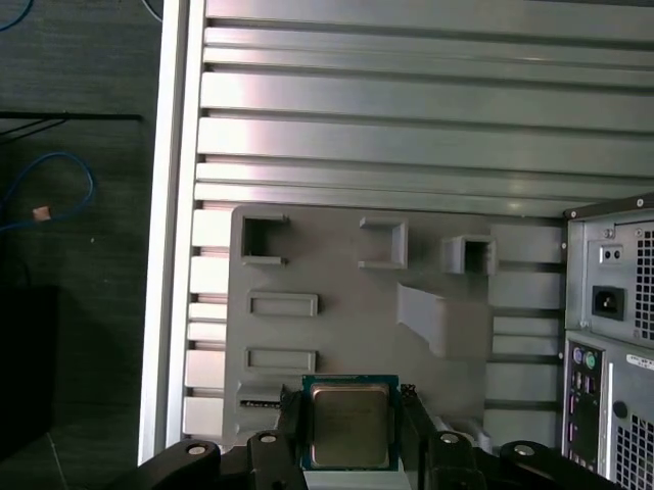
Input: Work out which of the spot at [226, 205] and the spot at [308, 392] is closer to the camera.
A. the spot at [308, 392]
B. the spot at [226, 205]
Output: A. the spot at [308, 392]
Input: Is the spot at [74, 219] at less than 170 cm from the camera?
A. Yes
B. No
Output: A. Yes
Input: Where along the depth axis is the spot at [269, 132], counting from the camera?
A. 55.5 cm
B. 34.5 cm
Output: B. 34.5 cm
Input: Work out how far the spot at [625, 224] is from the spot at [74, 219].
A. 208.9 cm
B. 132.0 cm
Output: B. 132.0 cm
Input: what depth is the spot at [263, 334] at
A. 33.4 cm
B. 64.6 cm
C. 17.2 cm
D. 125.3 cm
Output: A. 33.4 cm
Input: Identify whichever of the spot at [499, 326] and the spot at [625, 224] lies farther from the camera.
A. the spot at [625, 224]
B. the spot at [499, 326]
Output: B. the spot at [499, 326]
